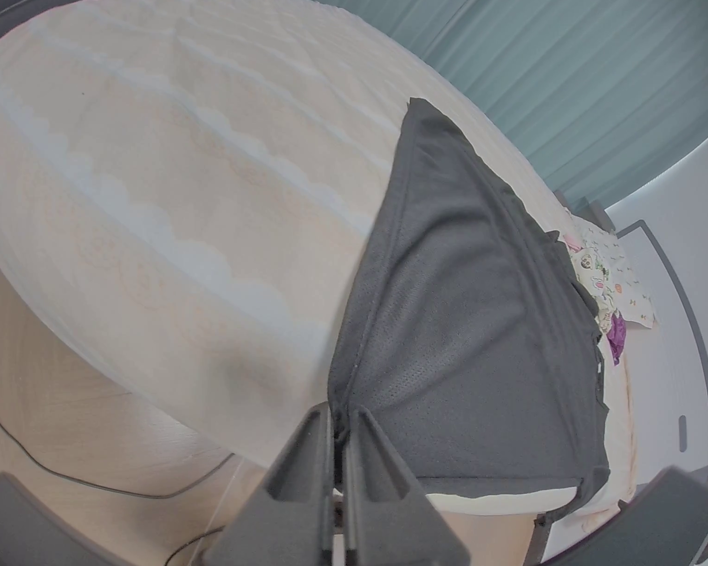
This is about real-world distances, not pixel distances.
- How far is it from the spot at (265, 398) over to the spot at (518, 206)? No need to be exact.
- Just about 40 cm.
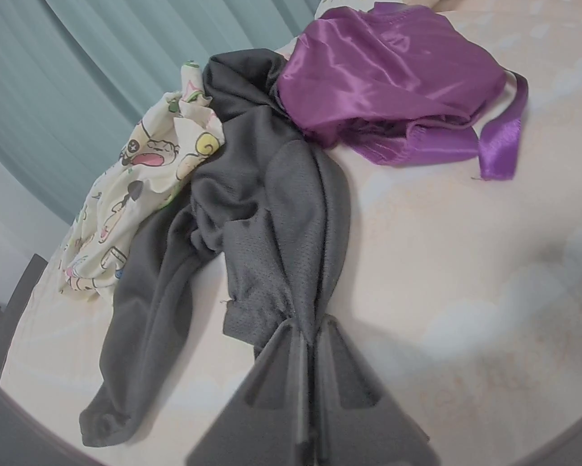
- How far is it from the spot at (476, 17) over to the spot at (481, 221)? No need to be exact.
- Just about 30 cm.
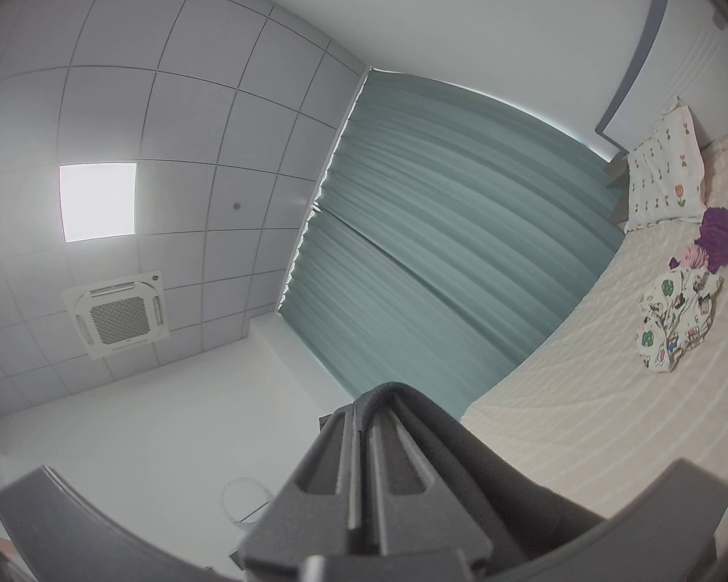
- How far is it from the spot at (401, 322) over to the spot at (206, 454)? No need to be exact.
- Just about 248 cm.
